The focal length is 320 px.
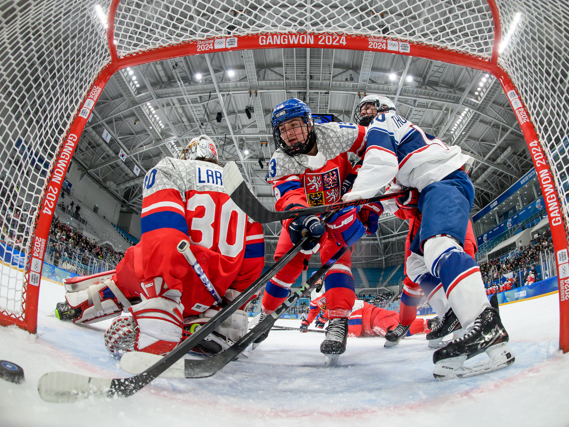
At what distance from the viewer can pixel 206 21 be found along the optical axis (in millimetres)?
2268

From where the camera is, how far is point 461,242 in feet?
4.27

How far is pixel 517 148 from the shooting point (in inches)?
502

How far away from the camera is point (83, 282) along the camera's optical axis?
2.16 m

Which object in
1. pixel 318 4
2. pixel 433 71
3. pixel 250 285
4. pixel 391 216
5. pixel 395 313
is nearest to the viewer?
pixel 250 285

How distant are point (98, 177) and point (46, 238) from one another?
1517 cm

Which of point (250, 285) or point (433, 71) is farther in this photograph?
point (433, 71)

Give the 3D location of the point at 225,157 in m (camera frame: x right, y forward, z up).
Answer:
(-2.51, 13.58, 2.37)

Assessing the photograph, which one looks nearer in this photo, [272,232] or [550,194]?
[550,194]

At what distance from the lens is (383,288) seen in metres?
22.0

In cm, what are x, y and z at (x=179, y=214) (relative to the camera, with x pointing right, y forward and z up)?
(-49, 150, 0)

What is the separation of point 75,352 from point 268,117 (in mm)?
10871

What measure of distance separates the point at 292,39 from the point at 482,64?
1.30m

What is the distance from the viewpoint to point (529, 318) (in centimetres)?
229

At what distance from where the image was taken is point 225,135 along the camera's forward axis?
11.5 metres

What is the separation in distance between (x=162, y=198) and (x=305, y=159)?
37.0 inches

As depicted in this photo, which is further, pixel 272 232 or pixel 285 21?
pixel 272 232

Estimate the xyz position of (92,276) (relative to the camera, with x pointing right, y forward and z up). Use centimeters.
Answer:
(-133, 222, -44)

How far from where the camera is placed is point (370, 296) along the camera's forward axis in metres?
21.4

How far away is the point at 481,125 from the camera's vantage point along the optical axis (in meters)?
11.9

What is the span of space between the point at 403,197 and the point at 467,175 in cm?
33

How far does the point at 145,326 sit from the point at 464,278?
122 cm

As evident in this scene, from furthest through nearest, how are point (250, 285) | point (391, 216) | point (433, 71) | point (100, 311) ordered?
point (391, 216), point (433, 71), point (100, 311), point (250, 285)
